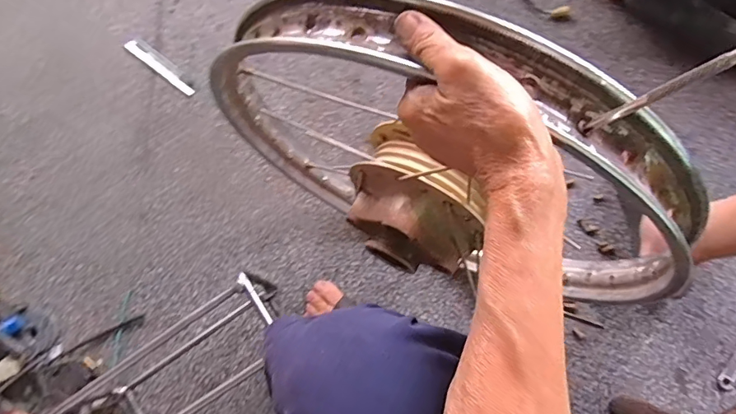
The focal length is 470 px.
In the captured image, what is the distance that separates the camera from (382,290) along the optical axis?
69.8cm

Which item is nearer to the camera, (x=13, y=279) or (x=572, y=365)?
(x=572, y=365)

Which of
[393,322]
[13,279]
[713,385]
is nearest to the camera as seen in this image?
[393,322]

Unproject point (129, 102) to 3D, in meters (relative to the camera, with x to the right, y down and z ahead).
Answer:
(-0.411, -0.180, 0.817)

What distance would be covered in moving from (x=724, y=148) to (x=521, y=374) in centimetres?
74.9

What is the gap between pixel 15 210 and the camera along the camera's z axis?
0.775m

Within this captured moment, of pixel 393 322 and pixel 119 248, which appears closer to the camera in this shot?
pixel 393 322

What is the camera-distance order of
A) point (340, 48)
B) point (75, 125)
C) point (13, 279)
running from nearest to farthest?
point (340, 48) < point (13, 279) < point (75, 125)

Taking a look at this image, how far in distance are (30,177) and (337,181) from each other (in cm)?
53.0

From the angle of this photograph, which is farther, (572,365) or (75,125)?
(75,125)

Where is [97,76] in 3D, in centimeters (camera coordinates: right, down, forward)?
(-47.4, -22.8, 83.3)

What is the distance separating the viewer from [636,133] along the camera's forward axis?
0.951 feet

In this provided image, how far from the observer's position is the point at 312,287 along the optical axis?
68.6cm

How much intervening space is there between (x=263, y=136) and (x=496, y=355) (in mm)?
440

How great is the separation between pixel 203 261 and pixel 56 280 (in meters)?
0.231

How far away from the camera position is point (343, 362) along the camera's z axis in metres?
0.238

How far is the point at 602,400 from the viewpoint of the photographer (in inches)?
25.36

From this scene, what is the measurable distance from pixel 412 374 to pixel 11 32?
103.1 cm

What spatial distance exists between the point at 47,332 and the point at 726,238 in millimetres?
896

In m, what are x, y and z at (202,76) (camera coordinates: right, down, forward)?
(-0.287, -0.227, 0.819)

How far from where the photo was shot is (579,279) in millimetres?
553

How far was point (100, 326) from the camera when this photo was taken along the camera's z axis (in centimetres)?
70.1

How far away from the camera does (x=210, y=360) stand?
26.87 inches
